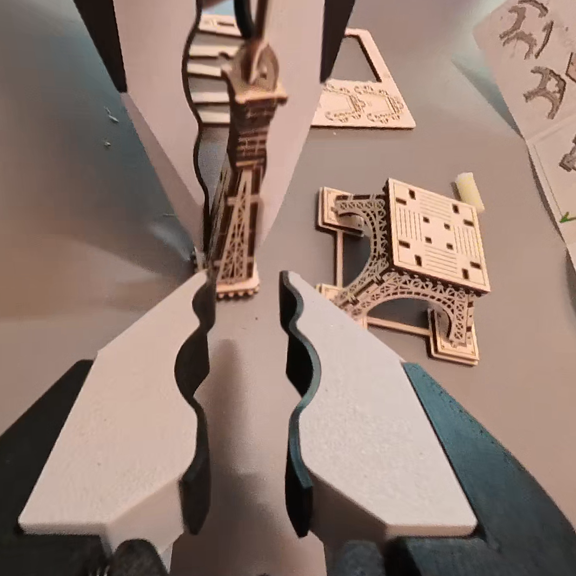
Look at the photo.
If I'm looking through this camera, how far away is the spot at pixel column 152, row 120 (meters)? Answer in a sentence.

The distance from the camera to the spot at pixel column 152, row 120 is 0.146 meters.

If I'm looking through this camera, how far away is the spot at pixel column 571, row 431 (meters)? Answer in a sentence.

The distance from the camera to the spot at pixel column 571, row 431 is 0.222 meters.

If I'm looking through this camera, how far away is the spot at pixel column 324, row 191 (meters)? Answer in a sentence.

The distance from the camera to the spot at pixel column 324, row 191 is 0.233 meters.

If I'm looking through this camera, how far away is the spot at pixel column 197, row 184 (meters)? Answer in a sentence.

The distance from the camera to the spot at pixel column 197, row 184 is 0.159 meters.

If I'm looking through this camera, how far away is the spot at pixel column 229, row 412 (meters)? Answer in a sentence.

The distance from the camera to the spot at pixel column 229, row 412 is 0.168 meters.

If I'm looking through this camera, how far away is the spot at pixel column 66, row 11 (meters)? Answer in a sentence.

The distance from the camera to the spot at pixel column 66, row 11 is 0.241 meters.

